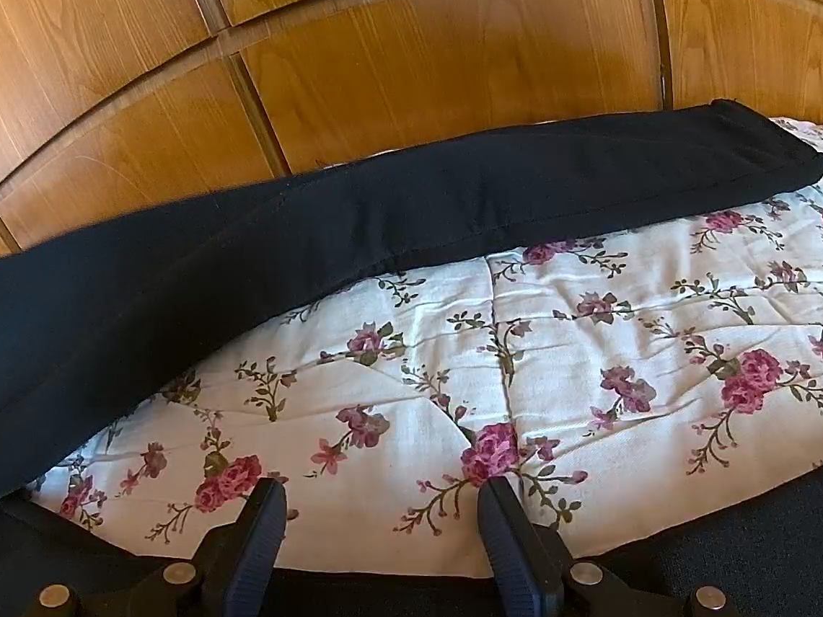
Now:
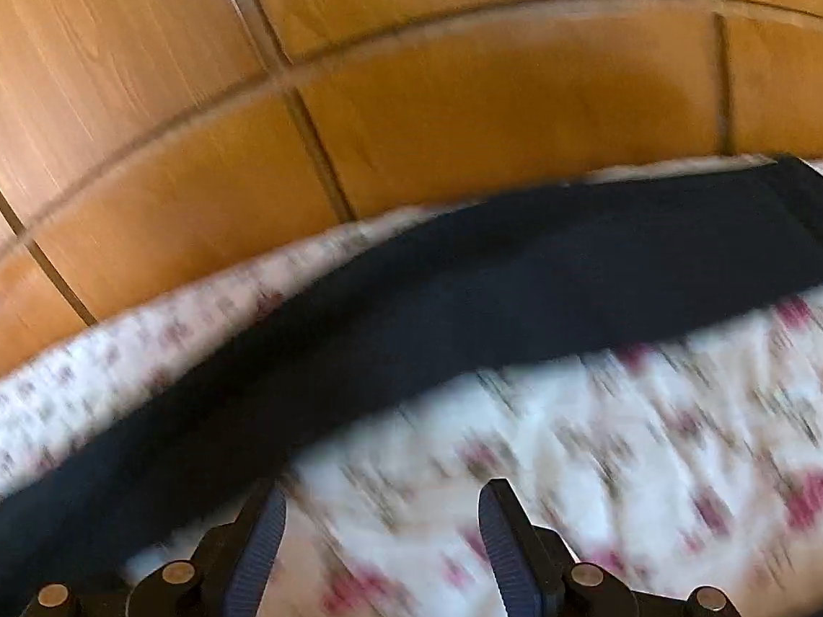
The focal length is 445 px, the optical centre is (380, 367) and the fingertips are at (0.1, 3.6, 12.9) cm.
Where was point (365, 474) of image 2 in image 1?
[252, 368]
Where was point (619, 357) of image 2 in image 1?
[525, 256]
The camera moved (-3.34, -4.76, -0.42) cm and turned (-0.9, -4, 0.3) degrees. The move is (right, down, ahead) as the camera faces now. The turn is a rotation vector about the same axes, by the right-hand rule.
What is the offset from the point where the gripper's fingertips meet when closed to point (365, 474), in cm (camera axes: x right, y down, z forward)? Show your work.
In image 1: (252, 368)
Lens distortion: small
Corrected for the turn = (252, 368) rotated by (0.9, 4, -0.3) degrees = (285, 362)
Parallax in y = 362 − 474 = -112 px
Pixels from centre = 362 − 367 = -5 px
Depth = (focal length × move down − pixels from centre × move ahead) ÷ parallax = (445 × (-4.76) − (-5) × (-0.42)) ÷ (-112) = (-2118.2 − 2.1) ÷ (-112) = -2120.3 ÷ (-112) = 18.9 cm
Right of the camera = (x − centre x) × depth ÷ focal length = (365 − 380) × 18.9 ÷ 445 = -0.6 cm
Down from the camera = (y − centre y) × depth ÷ focal length = (474 − 367) × 18.9 ÷ 445 = 4.5 cm
From the fingertips = (right, down, depth) − fingertips = (-0.6, 4.5, 18.9) − (0.1, 3.6, 12.9) = (-0.7, 0.9, 6.0) cm
Between the fingers? no
